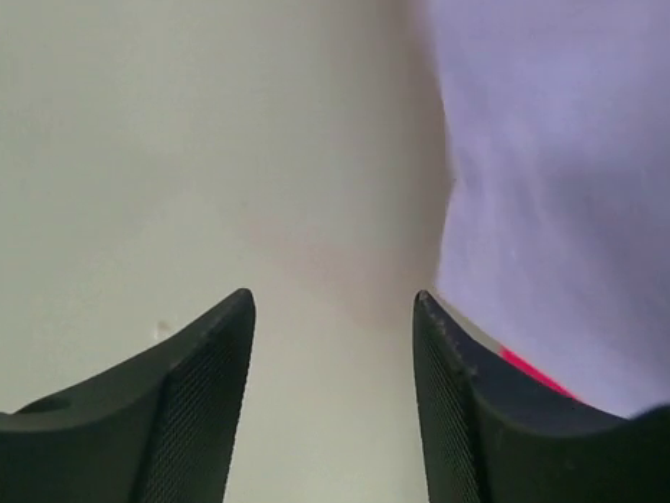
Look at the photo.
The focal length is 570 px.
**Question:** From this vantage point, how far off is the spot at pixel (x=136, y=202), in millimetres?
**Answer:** 198 mm

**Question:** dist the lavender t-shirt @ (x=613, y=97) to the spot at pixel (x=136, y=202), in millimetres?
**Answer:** 160 mm

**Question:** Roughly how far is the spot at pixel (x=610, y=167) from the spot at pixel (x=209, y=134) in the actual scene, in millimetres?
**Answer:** 137 mm

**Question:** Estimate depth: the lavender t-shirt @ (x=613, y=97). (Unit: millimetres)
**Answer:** 169 mm

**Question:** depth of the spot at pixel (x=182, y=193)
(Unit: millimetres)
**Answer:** 205 mm

